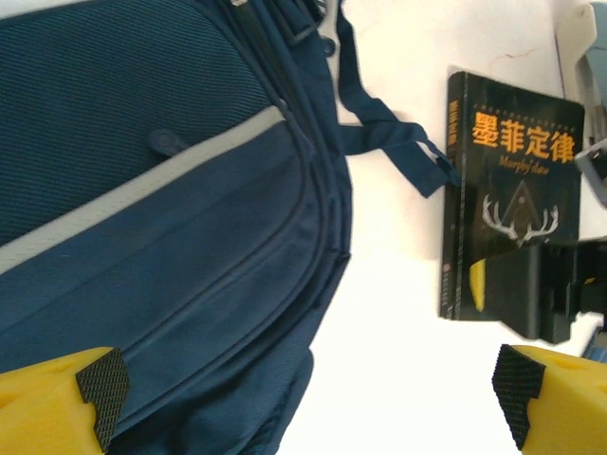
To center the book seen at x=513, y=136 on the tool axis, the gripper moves 182 millimetres right and 2 millimetres up.
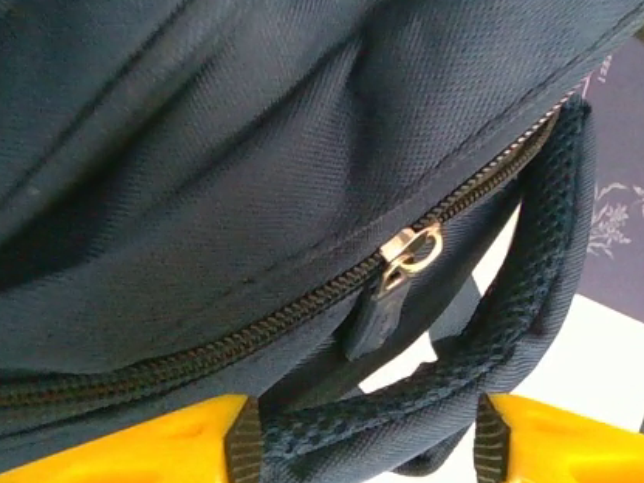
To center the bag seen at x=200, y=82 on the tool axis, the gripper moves 25 millimetres left and 49 millimetres up.
